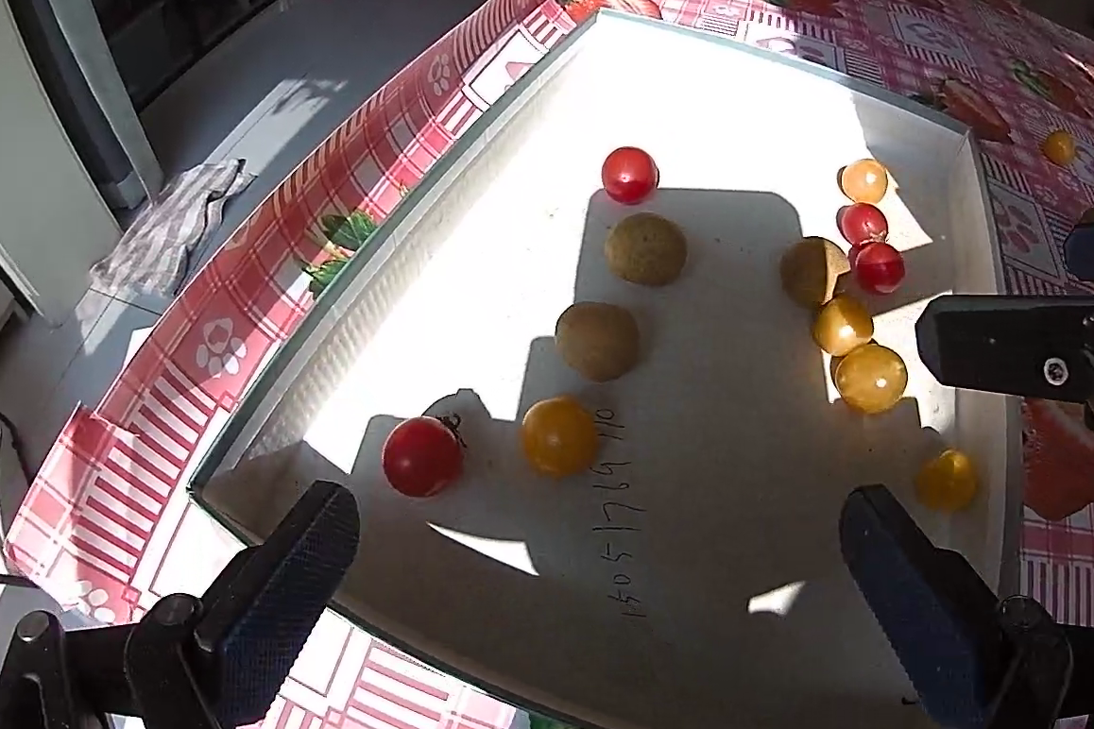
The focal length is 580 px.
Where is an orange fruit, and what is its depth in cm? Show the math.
Position in the image: (556, 433)
Opposite edges: (549, 398), (569, 474)
Size in the image = sqrt((569 - 549)^2 + (474 - 398)^2) = 79 px
True size ≈ 2.1 cm
Depth = focal length * true size / size in the image = 580 * 2.1 / 79 = 15.4 cm
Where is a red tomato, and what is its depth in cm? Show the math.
Position in the image: (420, 455)
Opposite edges: (422, 416), (422, 497)
Size in the image = 497 - 416 = 81 px
True size ≈ 2.1 cm
Depth = focal length * true size / size in the image = 580 * 2.1 / 81 = 15.0 cm
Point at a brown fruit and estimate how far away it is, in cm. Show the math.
Position in the image: (593, 335)
Opposite edges: (555, 342), (639, 342)
Size in the image = 639 - 555 = 84 px
True size ≈ 2.5 cm
Depth = focal length * true size / size in the image = 580 * 2.5 / 84 = 17.3 cm
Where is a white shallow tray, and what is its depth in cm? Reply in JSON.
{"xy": [751, 659], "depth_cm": 13.1}
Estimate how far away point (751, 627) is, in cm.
13.6
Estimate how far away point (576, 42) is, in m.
0.263
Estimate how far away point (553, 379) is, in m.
0.178
